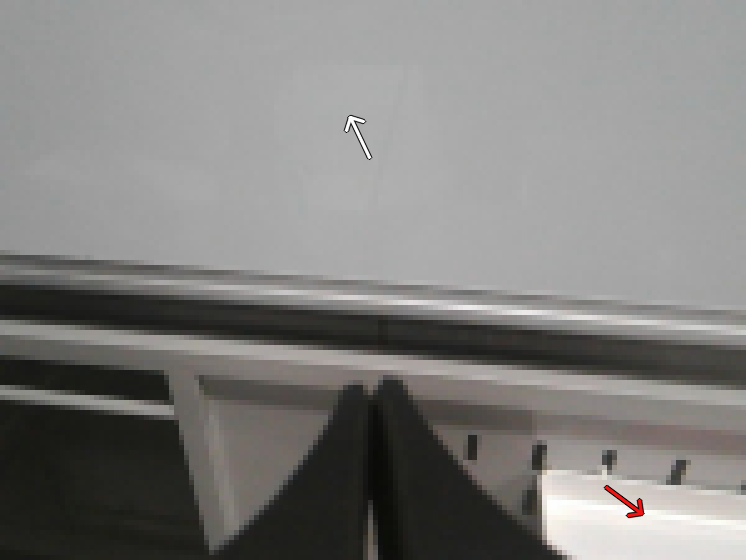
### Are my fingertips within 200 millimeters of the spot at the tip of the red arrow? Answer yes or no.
no

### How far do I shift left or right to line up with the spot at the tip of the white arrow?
11 millimeters left

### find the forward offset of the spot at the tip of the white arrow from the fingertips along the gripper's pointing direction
about 176 millimeters

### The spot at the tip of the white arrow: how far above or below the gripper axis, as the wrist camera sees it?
43 millimeters up

